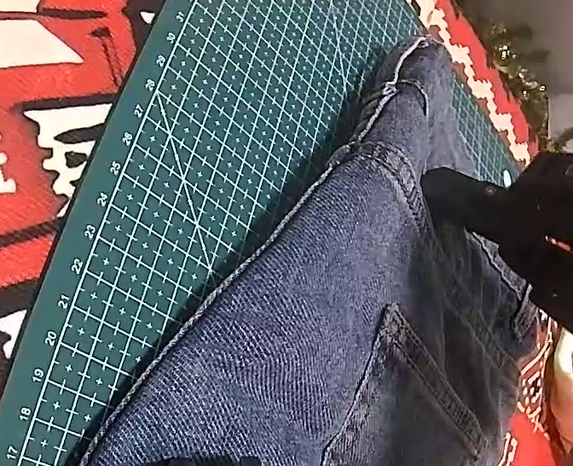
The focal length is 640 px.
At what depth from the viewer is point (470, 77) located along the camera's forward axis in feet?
1.258

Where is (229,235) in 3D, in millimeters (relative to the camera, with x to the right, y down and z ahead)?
(-18, 1, 198)

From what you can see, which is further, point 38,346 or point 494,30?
point 494,30

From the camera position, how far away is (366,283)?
0.698ft

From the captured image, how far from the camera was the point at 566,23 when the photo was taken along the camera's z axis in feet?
5.205

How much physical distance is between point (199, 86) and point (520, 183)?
0.122 m

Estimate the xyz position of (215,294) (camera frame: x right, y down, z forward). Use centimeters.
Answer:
(-2.1, 1.8, 18.4)

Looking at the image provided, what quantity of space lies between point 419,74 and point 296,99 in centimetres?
6.0

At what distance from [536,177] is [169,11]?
0.459ft

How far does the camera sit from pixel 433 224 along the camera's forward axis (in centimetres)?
24.9

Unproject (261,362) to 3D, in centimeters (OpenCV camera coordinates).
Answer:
(-0.7, 3.6, 17.7)

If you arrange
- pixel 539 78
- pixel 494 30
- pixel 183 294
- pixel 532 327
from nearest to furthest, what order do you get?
1. pixel 183 294
2. pixel 532 327
3. pixel 494 30
4. pixel 539 78

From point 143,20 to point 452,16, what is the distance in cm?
24.9

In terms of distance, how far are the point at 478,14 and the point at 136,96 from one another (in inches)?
66.11

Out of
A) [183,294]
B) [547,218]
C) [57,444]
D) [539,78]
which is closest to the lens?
[57,444]

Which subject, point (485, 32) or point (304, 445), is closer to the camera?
point (304, 445)

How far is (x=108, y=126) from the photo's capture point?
0.167 m

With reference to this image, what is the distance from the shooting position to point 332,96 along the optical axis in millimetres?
252

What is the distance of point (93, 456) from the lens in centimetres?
14.1

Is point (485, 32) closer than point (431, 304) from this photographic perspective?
No

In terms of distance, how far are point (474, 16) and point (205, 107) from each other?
161.2 centimetres

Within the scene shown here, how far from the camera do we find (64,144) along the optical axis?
0.158m

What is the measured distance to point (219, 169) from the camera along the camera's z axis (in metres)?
0.198
